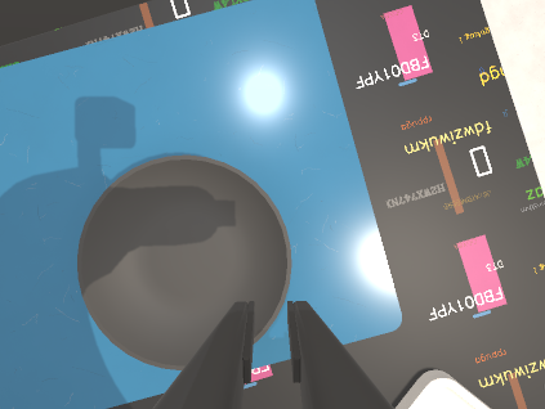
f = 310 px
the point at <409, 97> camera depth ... 24.2cm
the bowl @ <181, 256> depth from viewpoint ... 23.6cm
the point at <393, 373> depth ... 24.4cm
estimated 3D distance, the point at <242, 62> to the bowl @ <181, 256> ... 15.5cm
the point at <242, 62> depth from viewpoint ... 23.9cm
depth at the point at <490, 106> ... 24.2cm
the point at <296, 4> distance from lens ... 23.8cm
